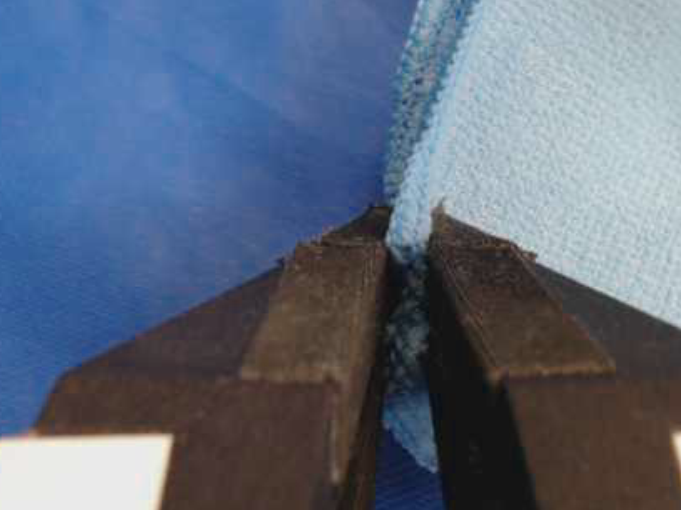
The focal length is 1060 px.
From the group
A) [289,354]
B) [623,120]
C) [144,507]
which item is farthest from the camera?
[623,120]

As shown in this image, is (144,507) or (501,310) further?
(501,310)

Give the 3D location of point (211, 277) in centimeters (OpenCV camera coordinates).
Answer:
(-2.2, 0.4, 18.1)

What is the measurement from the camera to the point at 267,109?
0.190m

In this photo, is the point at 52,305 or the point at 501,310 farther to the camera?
the point at 52,305

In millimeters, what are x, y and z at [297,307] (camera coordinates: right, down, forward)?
(-4, 5, 105)

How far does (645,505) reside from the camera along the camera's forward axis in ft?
0.225

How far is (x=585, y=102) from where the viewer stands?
177mm

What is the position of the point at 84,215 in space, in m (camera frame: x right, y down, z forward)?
(-0.045, -0.007, 0.186)

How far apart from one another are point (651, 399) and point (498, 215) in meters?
0.096

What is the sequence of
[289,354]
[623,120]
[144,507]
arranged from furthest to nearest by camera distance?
[623,120] → [289,354] → [144,507]

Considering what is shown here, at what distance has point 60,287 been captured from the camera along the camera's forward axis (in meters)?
0.182

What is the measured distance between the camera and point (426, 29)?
17.3 centimetres

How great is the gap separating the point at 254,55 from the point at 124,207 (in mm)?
37

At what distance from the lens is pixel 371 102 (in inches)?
7.46

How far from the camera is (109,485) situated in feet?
0.236

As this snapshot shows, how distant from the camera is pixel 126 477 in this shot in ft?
0.238

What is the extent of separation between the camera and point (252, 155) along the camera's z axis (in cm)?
18.7

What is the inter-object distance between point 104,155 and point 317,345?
10.7cm

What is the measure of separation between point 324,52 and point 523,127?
4.1cm

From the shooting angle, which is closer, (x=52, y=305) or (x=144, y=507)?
(x=144, y=507)

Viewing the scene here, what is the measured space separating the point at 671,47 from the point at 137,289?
100mm

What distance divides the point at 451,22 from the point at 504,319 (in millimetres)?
85
